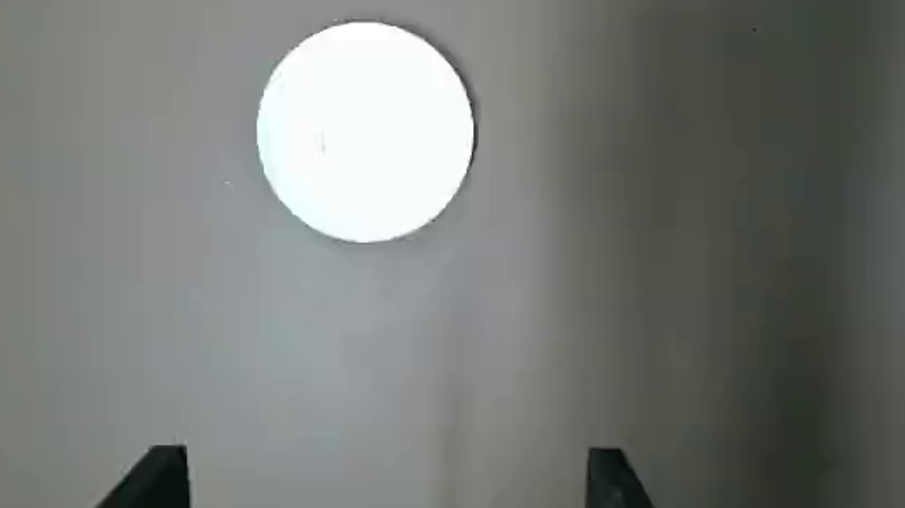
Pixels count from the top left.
The depth of the white disc at (364,116) is 59.0 cm.
The real width of the white disc at (364,116) is roughly 18.8 cm.
